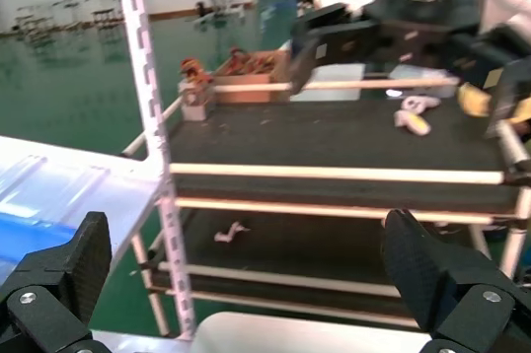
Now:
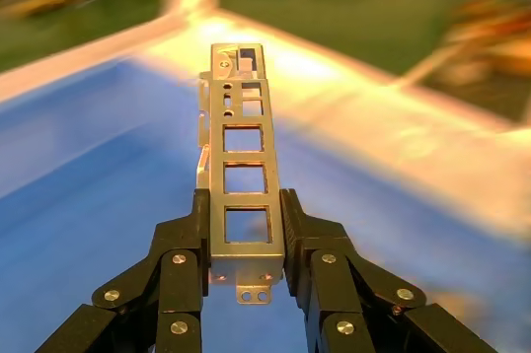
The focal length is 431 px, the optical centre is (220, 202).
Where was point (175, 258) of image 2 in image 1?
on the gripper
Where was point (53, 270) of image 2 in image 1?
out of view
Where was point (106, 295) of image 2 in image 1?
on the gripper
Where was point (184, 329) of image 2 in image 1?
on the gripper
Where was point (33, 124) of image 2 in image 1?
out of view
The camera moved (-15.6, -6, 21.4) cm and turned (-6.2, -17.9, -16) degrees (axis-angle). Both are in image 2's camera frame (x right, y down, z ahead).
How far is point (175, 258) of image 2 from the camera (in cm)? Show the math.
In image 1: it moves with the camera, so can't triangulate
Estimated depth ≈ 12.0 cm
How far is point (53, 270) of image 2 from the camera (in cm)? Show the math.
In image 1: out of view, so can't triangulate
Estimated depth ≈ 30.1 cm
